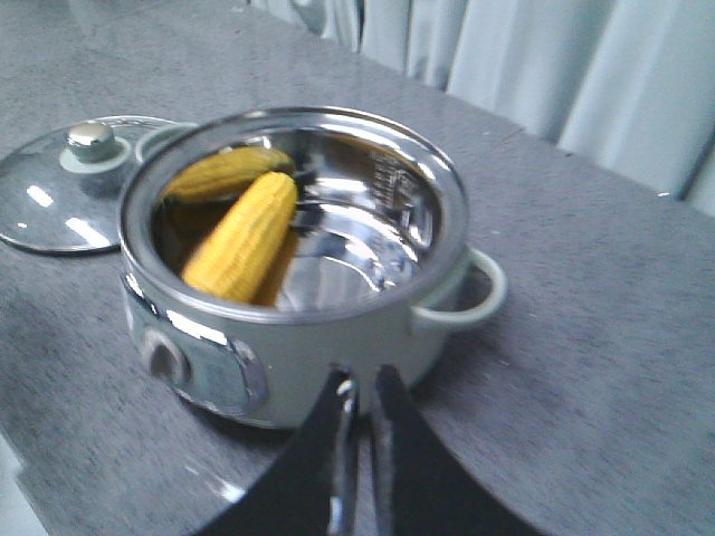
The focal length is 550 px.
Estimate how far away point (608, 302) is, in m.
0.499
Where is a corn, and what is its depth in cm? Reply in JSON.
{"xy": [229, 265], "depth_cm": 38.3}
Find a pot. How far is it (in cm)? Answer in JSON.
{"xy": [383, 257], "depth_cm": 46.4}
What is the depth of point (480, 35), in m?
0.686
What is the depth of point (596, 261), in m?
0.537
